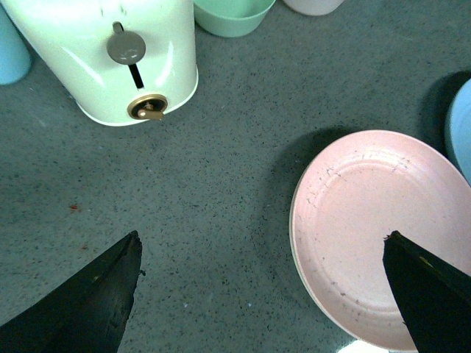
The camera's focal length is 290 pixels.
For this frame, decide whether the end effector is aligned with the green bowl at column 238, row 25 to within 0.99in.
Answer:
no
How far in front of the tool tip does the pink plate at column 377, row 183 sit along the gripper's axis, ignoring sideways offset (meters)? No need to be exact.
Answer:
About 0.21m, forward only.
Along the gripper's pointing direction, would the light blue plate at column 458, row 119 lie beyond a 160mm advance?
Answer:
yes
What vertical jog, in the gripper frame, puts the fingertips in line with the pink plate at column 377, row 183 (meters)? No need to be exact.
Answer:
In the gripper frame, the vertical correction needed to align with the pink plate at column 377, row 183 is 0.10m down.
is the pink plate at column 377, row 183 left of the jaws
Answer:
no
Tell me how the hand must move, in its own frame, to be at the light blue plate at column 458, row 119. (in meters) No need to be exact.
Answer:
Move 0.27m to the right, 0.05m down and 0.28m forward.
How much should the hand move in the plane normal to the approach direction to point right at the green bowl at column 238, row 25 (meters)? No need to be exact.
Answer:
The sideways and vertical offset from the gripper's axis to the green bowl at column 238, row 25 is 0.01m to the left and 0.06m up.
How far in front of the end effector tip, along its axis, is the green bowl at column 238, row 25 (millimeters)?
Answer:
That'd be 319mm.
